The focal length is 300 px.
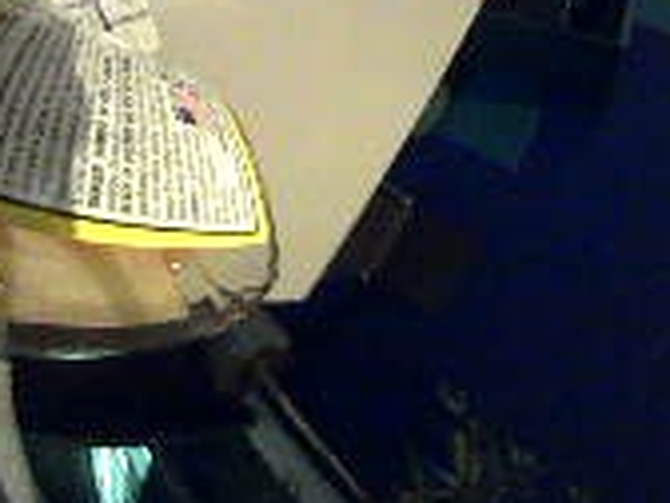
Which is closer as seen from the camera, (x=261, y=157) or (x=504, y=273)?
(x=261, y=157)

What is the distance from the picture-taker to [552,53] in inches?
28.05

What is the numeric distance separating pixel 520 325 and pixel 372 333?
2.488 feet

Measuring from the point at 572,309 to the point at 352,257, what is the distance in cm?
97.9

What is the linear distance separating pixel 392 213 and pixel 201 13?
1271 millimetres

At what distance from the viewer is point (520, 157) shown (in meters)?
1.17

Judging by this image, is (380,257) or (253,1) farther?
(380,257)

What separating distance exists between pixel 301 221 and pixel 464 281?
3.710ft

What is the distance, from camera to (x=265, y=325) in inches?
68.85

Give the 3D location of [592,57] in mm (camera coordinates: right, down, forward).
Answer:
(810, -517, 594)

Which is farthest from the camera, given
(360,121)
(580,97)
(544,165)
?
(544,165)

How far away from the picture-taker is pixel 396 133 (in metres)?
0.48

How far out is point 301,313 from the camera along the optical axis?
2.06 m

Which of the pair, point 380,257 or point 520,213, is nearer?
point 520,213

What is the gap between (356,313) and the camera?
1.75 metres

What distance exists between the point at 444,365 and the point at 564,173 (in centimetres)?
102.0

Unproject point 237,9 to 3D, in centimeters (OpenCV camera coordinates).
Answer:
(-9.6, -21.9, 21.0)

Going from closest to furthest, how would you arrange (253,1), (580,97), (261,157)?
(253,1) → (261,157) → (580,97)

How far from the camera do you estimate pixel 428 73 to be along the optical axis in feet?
1.45

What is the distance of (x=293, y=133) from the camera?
1.133ft

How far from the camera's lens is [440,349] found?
1434 millimetres

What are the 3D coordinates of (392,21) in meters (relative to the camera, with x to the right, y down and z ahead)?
(0.084, -0.310, 0.327)

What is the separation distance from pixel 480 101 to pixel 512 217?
597 mm
